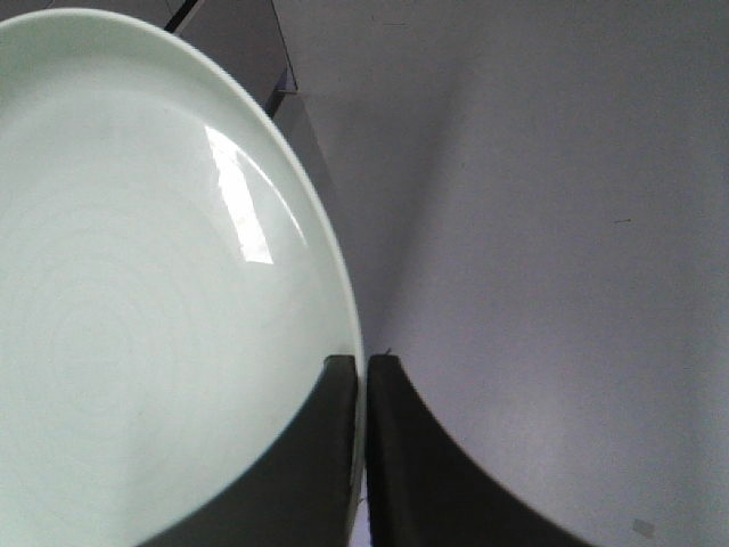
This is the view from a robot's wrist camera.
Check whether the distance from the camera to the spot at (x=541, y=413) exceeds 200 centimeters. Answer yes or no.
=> No
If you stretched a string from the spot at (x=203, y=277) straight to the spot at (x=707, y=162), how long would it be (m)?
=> 1.558
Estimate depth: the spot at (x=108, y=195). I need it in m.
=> 0.164
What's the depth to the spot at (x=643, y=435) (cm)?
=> 96.8
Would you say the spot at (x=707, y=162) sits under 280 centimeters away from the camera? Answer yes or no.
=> Yes
